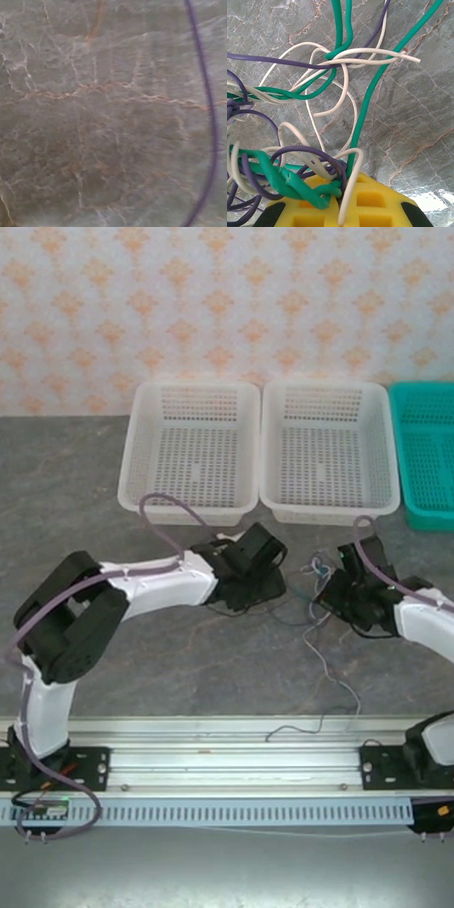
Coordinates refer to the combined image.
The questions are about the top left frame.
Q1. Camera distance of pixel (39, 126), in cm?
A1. 10

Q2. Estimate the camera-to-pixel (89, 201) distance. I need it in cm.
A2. 11

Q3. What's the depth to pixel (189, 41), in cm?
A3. 12

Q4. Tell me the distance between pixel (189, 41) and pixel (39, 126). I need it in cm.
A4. 6

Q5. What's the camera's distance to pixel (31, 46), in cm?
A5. 9

